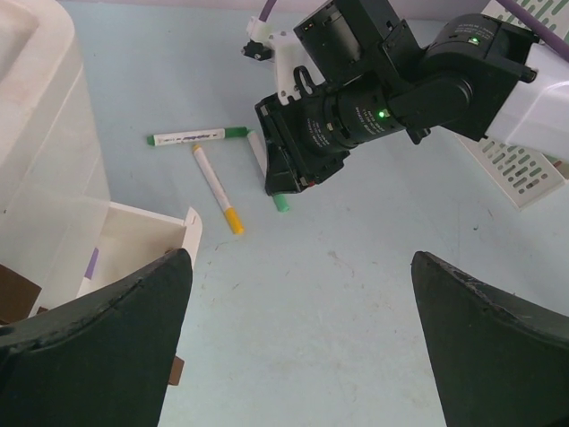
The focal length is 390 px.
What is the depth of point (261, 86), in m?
0.557
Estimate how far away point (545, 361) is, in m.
0.066
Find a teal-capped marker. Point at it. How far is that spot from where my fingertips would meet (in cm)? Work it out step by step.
Where the fingertips would meet: pixel (299, 259), depth: about 14.9 cm
Teal-capped marker: pixel (238, 131), depth: about 49.9 cm
Forward = object depth - fingertip depth = 49.9 - 14.9 = 35.0 cm
Right of the fingertips: about -8.2 cm
Down from the fingertips: about -12.3 cm
Distance = sqrt(forward^2 + right^2 + down^2) = sqrt(35.0^2 + (-8.2)^2 + (-12.3)^2) = 38.0 cm
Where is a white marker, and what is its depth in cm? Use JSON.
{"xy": [230, 215], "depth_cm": 43.8}
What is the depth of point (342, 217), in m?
0.496
